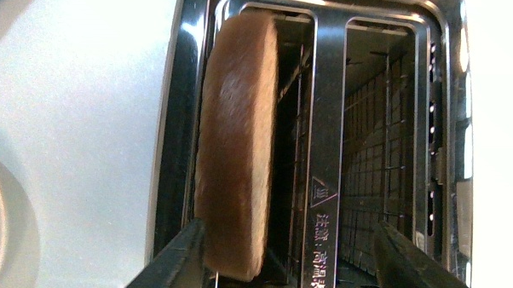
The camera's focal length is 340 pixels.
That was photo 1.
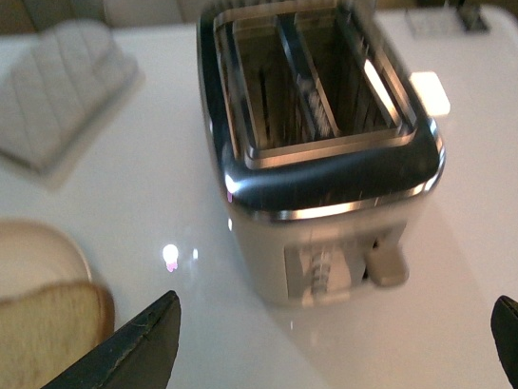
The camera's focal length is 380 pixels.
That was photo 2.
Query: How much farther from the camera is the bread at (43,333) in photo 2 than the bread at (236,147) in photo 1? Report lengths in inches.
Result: 8 in.
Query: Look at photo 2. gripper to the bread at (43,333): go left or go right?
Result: Left.
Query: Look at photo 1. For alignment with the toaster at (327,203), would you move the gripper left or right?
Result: Right.
